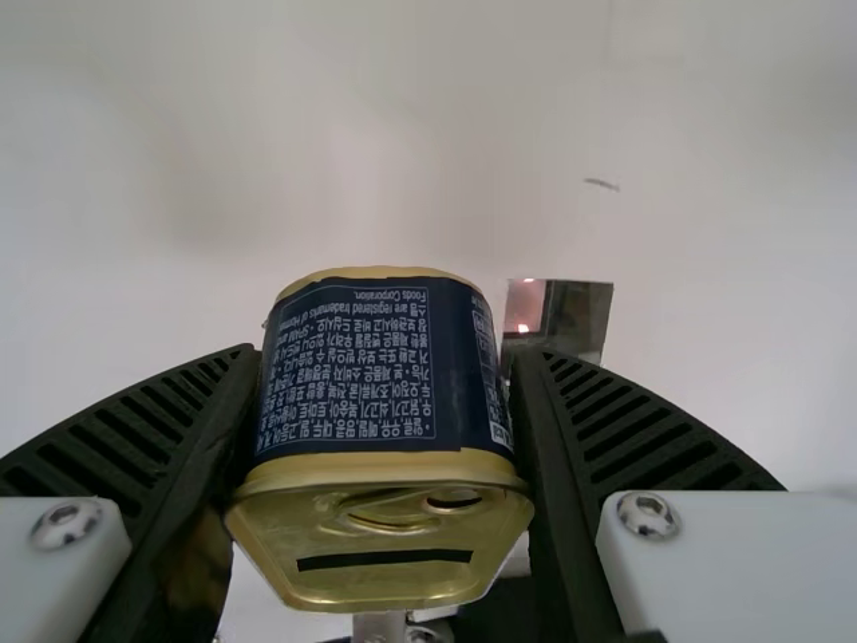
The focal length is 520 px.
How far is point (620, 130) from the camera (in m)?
0.286
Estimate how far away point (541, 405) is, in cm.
9.9
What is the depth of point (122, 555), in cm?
6.6
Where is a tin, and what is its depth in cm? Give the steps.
Location: (379, 498)
Edge pixels: (253, 444), (510, 432)
Span in the image = √((510 − 253)² + (444 − 432)²) = 257 px
Real span ≈ 4.7 cm
Distance = focal length × real span ÷ span in the image = 520 × 4.7 ÷ 257 = 9.5 cm
